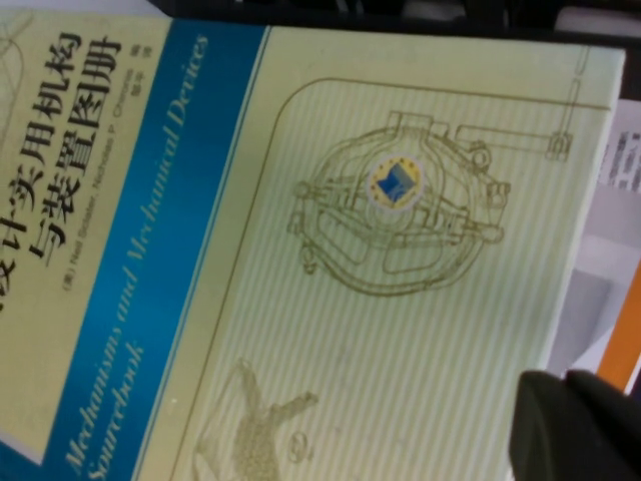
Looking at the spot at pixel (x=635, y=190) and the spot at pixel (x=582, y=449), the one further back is the spot at pixel (x=635, y=190).
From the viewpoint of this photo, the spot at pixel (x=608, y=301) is 17 centimetres away.
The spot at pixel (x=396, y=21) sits 25 centimetres from the camera.
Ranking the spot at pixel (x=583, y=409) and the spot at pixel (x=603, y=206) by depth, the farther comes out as the spot at pixel (x=603, y=206).
